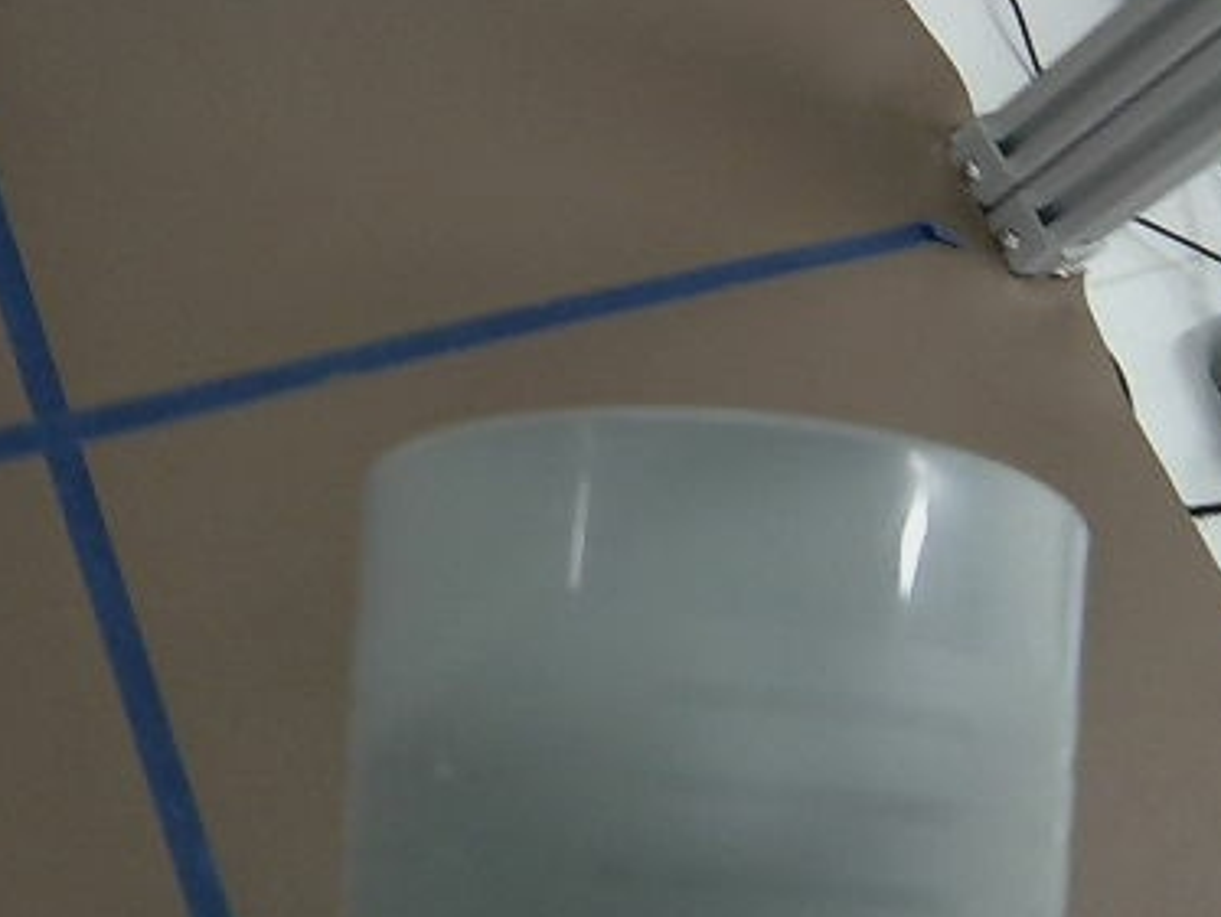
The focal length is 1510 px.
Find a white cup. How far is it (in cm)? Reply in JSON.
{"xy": [716, 716], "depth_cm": 11.4}
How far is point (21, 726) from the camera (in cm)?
37.5
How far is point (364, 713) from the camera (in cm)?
13.4
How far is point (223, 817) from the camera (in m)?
0.39
